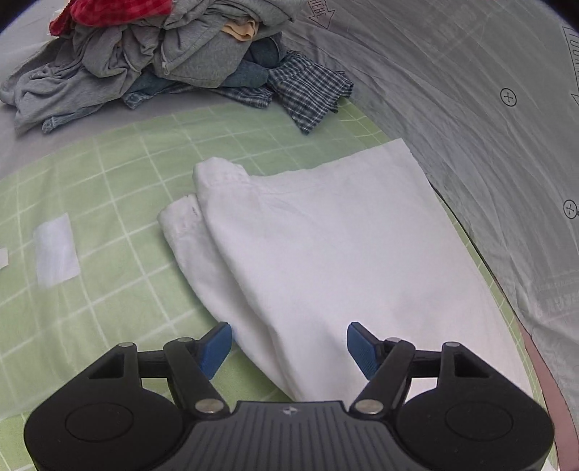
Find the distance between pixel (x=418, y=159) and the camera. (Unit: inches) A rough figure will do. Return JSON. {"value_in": 16}
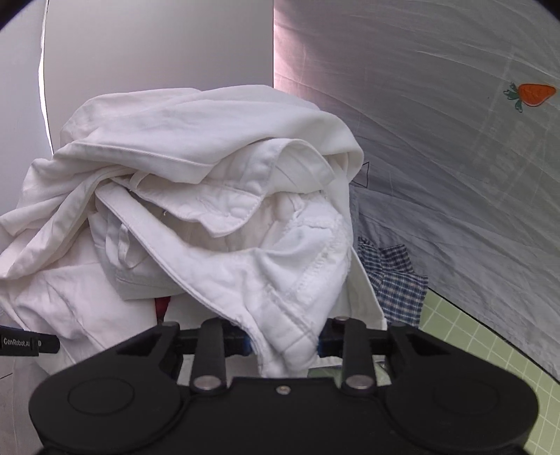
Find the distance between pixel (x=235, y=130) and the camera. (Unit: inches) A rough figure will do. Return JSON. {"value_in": 6}
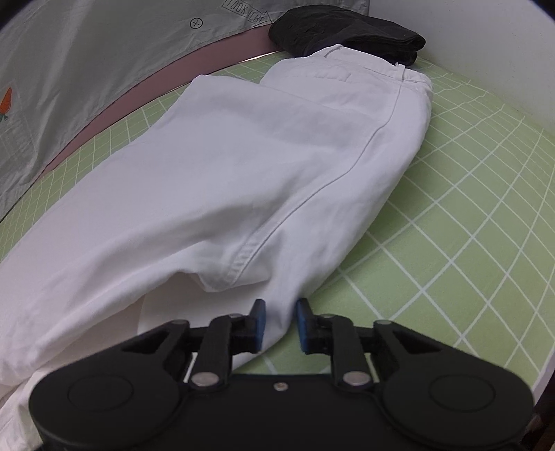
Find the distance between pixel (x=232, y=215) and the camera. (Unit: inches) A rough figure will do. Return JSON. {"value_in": 7}
